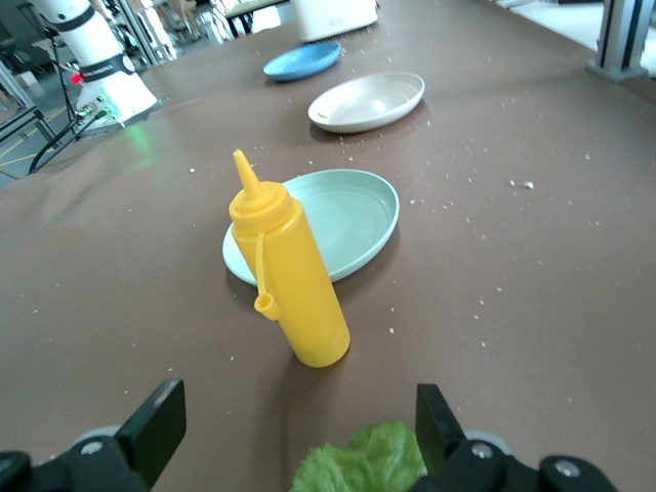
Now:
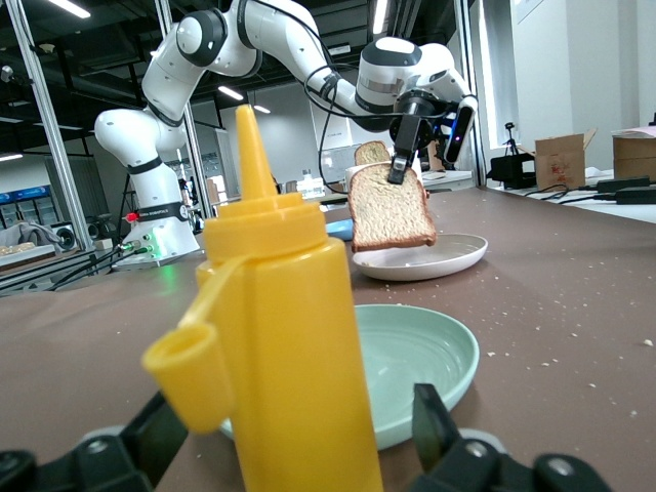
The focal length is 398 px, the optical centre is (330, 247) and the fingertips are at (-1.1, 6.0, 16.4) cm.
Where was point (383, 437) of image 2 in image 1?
[339, 273]
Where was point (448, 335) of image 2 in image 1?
[382, 192]
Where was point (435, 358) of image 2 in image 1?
[373, 209]
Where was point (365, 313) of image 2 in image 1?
[324, 177]
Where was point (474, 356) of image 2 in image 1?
[396, 209]
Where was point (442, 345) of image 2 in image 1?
[378, 199]
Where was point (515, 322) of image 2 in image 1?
[433, 171]
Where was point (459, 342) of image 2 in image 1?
[388, 198]
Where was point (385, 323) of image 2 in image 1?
[340, 183]
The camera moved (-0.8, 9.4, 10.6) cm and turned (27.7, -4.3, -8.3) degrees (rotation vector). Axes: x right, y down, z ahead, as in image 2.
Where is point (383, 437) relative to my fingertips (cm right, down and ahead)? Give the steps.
Same point in image 1: (339, 273)
Lens distortion: small
With the camera's turn undone = (339, 273) rotated by (-27.7, 4.3, 8.3) degrees = (353, 494)
Shift in y = 494 − 437 = 57 px
Pixels from centre = 494 − 247 = 247 px
Depth = (focal length × move down − pixels from centre × move ahead) ÷ shift = (398 × 9.4 − 247 × 10.6) ÷ 57 = (3741.2 − 2618.2) ÷ 57 = 1123 ÷ 57 = 19.7 cm
Right of the camera = (x − centre x) × depth ÷ focal length = (383 − 330) × 19.7 ÷ 398 = 2.6 cm
Down from the camera = (y − centre y) × depth ÷ focal length = (437 − 247) × 19.7 ÷ 398 = 9.4 cm
From the fingertips = (right, down, depth) − fingertips = (2.6, 9.4, 19.7) − (-1.1, 6.0, 16.4) = (3.7, 3.4, 3.3) cm
Would the fingertips close on that exact spot? no
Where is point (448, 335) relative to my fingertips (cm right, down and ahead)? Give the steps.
Same point in image 1: (382, 192)
Lens distortion: small
With the camera's turn undone = (382, 192) rotated by (-27.7, 4.3, 8.3) degrees = (410, 402)
Shift in y = 402 − 335 = 67 px
Pixels from centre = 402 − 247 = 155 px
Depth = (focal length × move down − pixels from centre × move ahead) ÷ shift = (398 × 9.4 − 155 × 10.6) ÷ 67 = (3741.2 − 1643) ÷ 67 = 2098.2 ÷ 67 = 31.3 cm
Right of the camera = (x − centre x) × depth ÷ focal length = (448 − 330) × 31.3 ÷ 398 = 9.3 cm
Down from the camera = (y − centre y) × depth ÷ focal length = (335 − 247) × 31.3 ÷ 398 = 6.9 cm
From the fingertips = (right, down, depth) − fingertips = (9.3, 6.9, 31.3) − (-1.1, 6.0, 16.4) = (10.4, 0.9, 14.9) cm
Would the fingertips close on that exact spot? no
